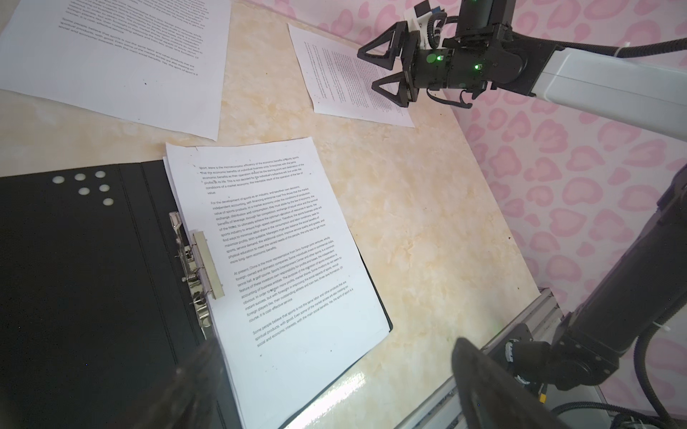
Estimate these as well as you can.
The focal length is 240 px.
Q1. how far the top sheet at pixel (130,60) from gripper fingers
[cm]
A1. 41.1 cm

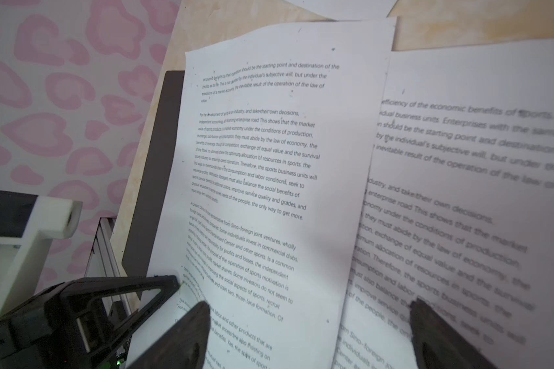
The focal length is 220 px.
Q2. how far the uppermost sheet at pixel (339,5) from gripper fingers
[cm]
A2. 19.2 cm

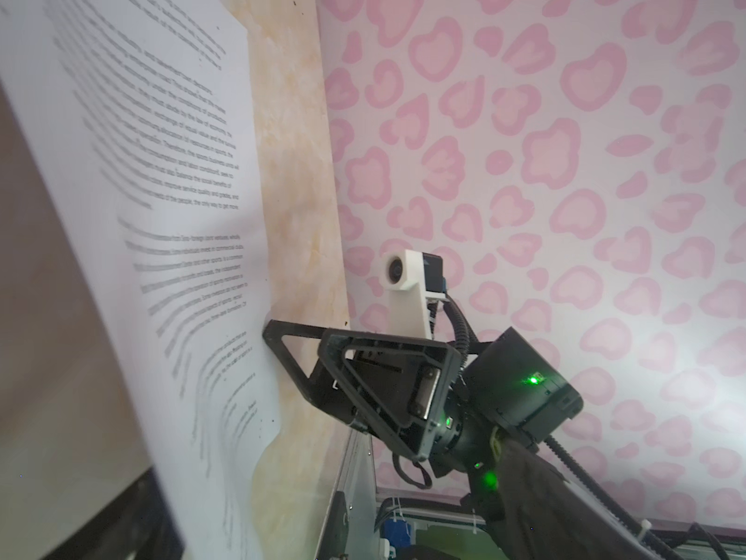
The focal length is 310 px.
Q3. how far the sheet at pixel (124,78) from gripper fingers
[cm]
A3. 17.2 cm

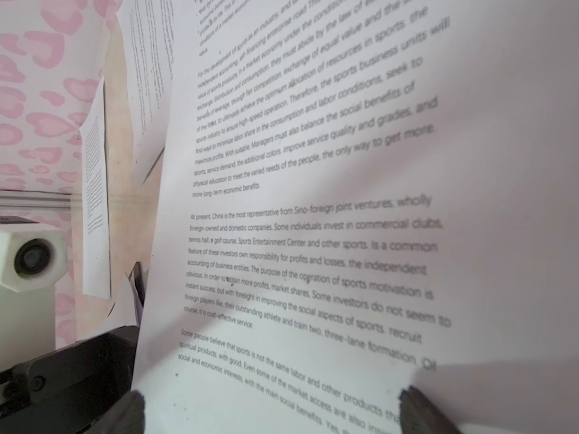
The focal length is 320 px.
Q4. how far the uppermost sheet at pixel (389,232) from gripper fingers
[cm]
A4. 6.2 cm

